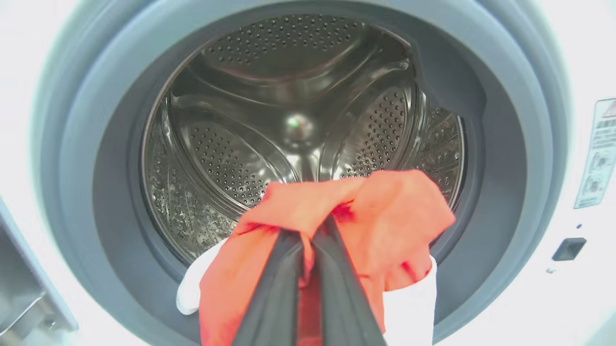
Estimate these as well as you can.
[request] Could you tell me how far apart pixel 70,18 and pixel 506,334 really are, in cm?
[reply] 35.5 cm
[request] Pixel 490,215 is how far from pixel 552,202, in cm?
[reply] 3.4 cm
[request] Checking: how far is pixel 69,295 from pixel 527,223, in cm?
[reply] 30.1 cm
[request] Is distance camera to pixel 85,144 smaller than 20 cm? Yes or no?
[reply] yes
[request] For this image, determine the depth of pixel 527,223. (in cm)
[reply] 13.6 cm
